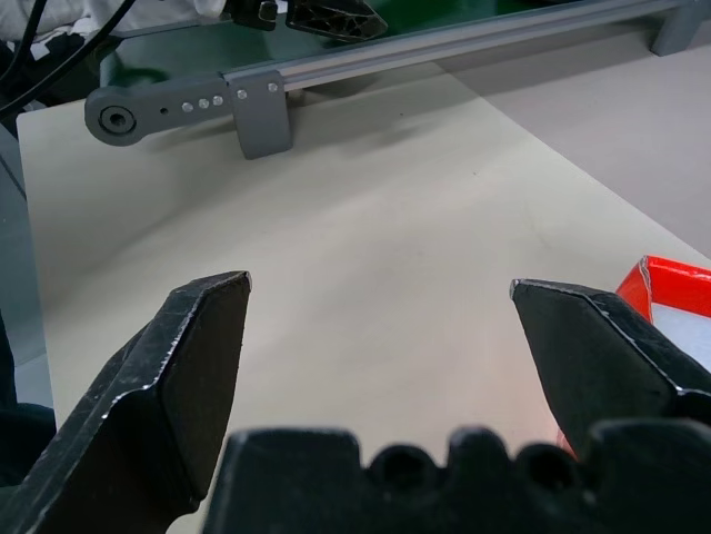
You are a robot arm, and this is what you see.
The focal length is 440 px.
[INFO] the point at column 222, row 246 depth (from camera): 27.3 centimeters
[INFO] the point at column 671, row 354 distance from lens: 6.3 centimeters
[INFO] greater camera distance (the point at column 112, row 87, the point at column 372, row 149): the point at column 372, row 149
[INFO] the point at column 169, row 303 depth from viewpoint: 7.2 centimeters
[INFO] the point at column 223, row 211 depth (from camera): 29.4 centimeters
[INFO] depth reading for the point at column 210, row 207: 29.7 centimeters
